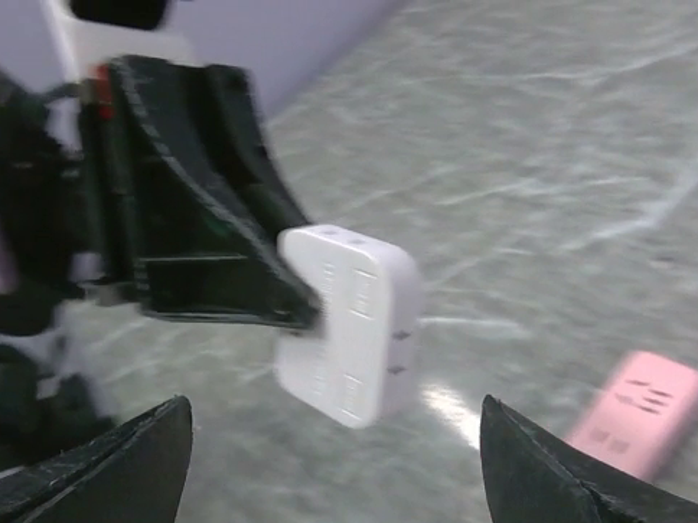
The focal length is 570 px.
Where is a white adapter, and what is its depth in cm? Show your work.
Pixel: (349, 368)
Edges: (346, 425), (351, 231)
Apparent size = sqrt((351 - 346)**2 + (425 - 231)**2) = 194 px
Physical size ~ 6.7 cm
Distance from the camera = focal length * physical size / apparent size = 570 * 6.7 / 194 = 19.7 cm
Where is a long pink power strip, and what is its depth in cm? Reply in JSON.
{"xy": [645, 409], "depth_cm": 33.4}
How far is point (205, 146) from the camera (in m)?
0.23
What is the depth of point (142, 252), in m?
0.22
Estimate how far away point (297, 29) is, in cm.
72.9
